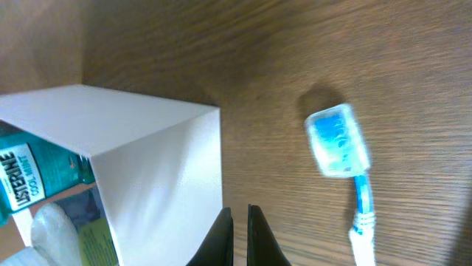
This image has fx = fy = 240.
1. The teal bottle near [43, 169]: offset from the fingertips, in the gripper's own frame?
0.167 metres to the left / 0.045 metres down / 0.102 metres forward
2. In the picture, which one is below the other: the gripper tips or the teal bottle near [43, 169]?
the gripper tips
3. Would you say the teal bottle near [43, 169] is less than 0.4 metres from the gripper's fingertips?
yep
